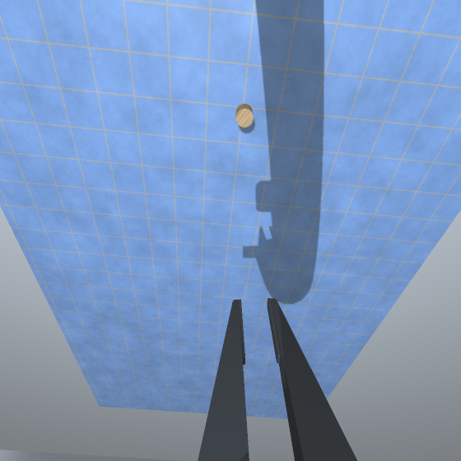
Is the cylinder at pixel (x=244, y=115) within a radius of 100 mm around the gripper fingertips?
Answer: No.
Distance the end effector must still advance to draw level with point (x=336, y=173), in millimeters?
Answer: 313 mm.
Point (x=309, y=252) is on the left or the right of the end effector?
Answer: Right.
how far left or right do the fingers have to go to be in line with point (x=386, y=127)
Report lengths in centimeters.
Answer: Right: 22.1 cm.
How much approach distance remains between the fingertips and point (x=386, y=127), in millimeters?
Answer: 310 mm.
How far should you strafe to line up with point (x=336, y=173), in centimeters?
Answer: Right: 16.6 cm.
